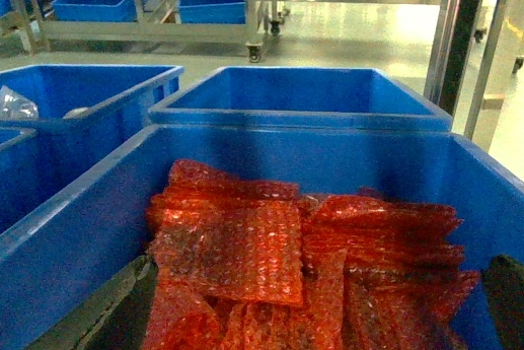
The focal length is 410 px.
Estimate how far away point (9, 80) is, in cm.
83.5
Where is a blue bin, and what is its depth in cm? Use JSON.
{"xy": [238, 95], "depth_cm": 91.7}
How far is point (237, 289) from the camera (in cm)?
30.9
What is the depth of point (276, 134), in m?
0.464
